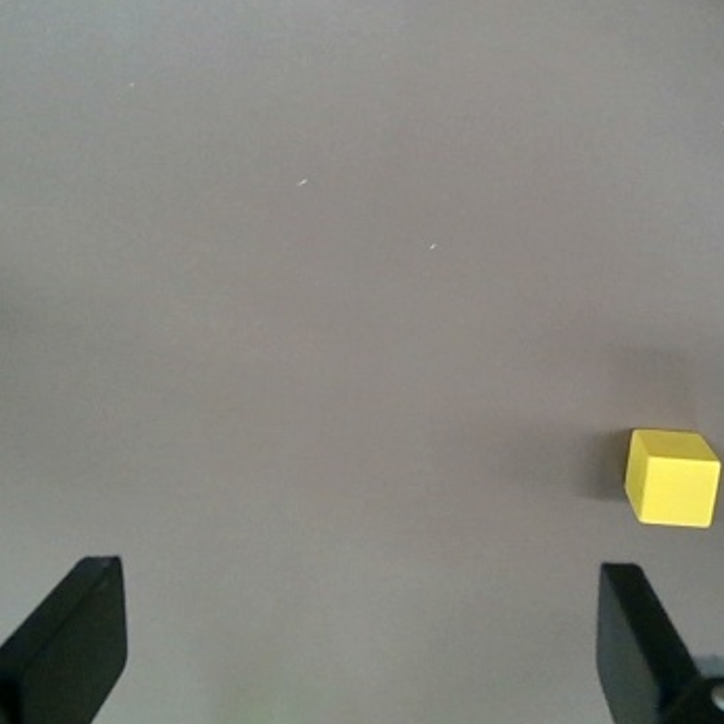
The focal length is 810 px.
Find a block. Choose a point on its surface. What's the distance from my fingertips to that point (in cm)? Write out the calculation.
Where the fingertips would meet: at (369, 583), depth ~ 16.4 cm
Block: at (674, 478), depth ~ 54.7 cm
Ahead = object depth - fingertip depth = 54.7 - 16.4 = 38.3 cm
Right of the fingertips ~ 18.2 cm
Down from the fingertips ~ 6.9 cm
Distance = sqrt(ahead**2 + right**2 + down**2) = sqrt(38.3**2 + 18.2**2 + 6.9**2) = 43.0 cm
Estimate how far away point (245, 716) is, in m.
0.663
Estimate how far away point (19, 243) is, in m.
0.574
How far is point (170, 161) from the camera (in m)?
0.557
